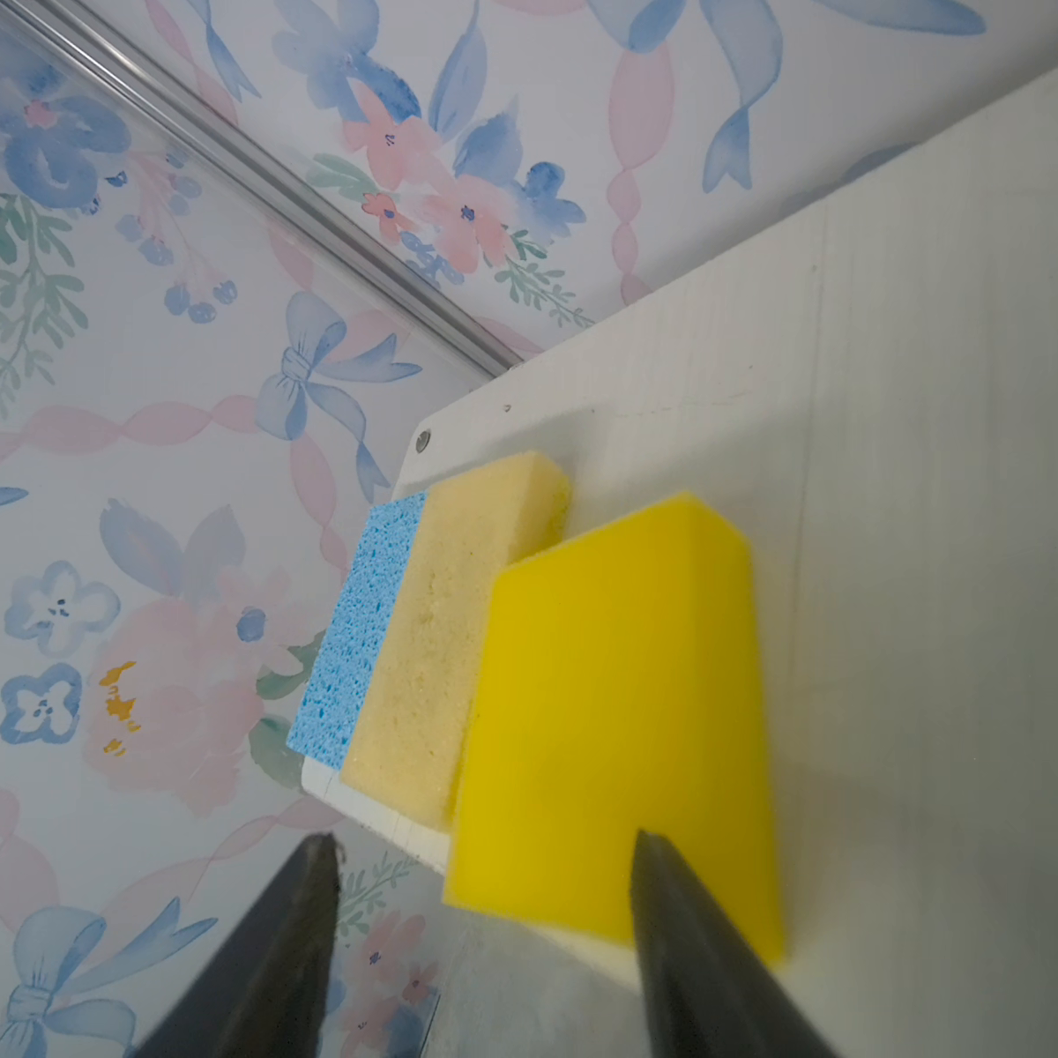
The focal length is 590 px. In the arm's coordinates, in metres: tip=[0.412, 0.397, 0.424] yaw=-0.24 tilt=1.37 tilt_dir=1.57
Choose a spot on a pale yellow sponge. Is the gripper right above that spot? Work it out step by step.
Pale yellow sponge: at (495, 512)
Going straight down, the gripper lands at: (612, 908)
Error right in the image ~ -0.026 m
Error up in the image ~ 0.119 m
Image right, in the arm's axes = (cos(yaw), sin(yaw)) = (cos(-0.24), sin(-0.24)) = (0.971, -0.238)
Image up, in the arm's axes = (-sin(yaw), cos(yaw)) = (0.238, 0.971)
Move = error right * image right + error up * image up = -0.026 * (0.971, -0.238) + 0.119 * (0.238, 0.971) = (0.003, 0.122) m
Target = tip + move = (0.412, 0.397) + (0.003, 0.122) = (0.415, 0.519) m
Distance to move = sqrt(0.003**2 + 0.122**2) = 0.122 m
Lined up (within 0.02 m)? 0.122 >= 0.02, so no
